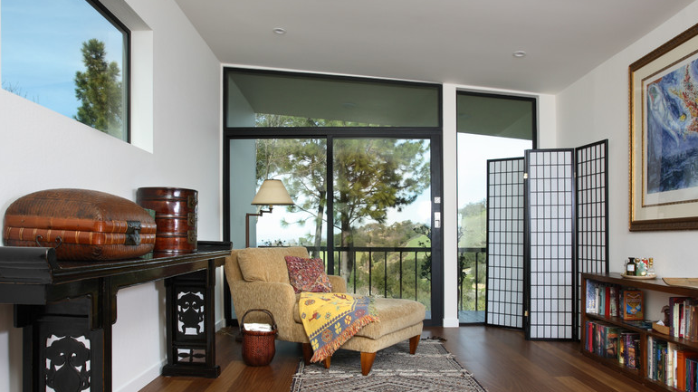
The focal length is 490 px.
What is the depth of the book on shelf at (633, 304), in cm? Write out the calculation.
Edges: (632, 289), (632, 320)
Physical size ≈ 22.7 cm
Size in pixels = 320 - 289 = 31 px
Depth = focal length × physical size / size in pixels = 490 × 22.7 / 31 = 358.8 cm
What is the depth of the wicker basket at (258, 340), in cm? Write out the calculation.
Edges: (257, 308), (261, 366)
Physical size ≈ 40.2 cm
Size in pixels = √((261 - 257)² + (366 - 308)²) = 58 px
Depth = focal length × physical size / size in pixels = 490 × 40.2 / 58 = 339.6 cm
